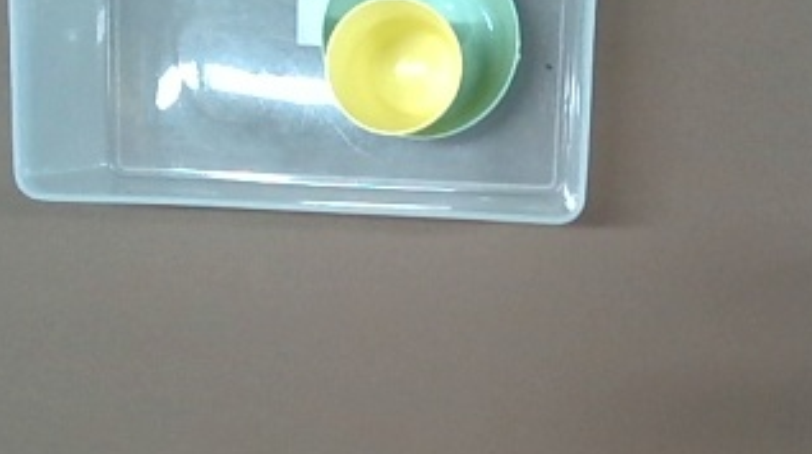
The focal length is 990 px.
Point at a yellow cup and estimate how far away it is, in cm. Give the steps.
Position in the image: (394, 59)
Edge pixels: (325, 65), (463, 65)
Apparent size = 463 - 325 = 138 px
Real size: about 7.6 cm
Depth = focal length * real size / apparent size = 990 * 7.6 / 138 = 54.5 cm
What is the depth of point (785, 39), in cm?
63.4
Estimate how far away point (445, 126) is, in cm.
59.1
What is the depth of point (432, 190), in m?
0.652
